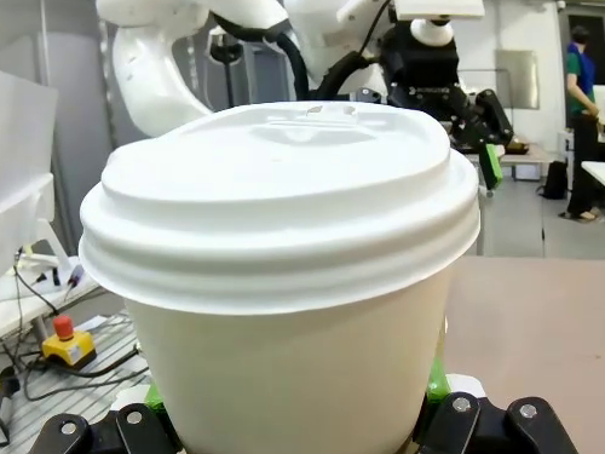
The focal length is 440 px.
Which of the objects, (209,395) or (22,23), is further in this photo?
(22,23)

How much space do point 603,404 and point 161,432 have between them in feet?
1.416

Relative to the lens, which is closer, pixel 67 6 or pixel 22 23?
pixel 22 23

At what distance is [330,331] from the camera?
66mm

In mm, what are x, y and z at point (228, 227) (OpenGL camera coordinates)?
(-10, 0, -61)

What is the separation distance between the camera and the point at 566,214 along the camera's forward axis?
150.15 inches

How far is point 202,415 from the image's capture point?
7.9 centimetres

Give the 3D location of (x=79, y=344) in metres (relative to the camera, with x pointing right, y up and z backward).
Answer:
(-0.414, -0.220, -0.730)

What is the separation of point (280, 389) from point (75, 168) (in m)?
3.634

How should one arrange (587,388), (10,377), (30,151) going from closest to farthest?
(587,388) → (10,377) → (30,151)

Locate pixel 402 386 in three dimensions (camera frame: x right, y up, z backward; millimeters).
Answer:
(20, -31, -82)

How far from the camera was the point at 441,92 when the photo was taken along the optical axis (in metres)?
0.387

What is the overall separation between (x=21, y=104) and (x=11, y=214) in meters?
0.228

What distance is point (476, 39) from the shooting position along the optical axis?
5.540 m

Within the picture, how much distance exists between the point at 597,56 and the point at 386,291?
665.9 cm

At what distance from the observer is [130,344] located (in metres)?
0.811

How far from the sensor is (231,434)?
0.079 meters

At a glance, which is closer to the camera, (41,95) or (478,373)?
(478,373)

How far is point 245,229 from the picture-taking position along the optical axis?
0.061 meters

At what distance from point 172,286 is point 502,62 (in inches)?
257.36

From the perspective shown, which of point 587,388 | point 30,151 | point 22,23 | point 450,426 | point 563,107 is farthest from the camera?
point 563,107

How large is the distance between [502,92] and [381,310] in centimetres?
648.6

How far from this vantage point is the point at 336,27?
1.437 ft
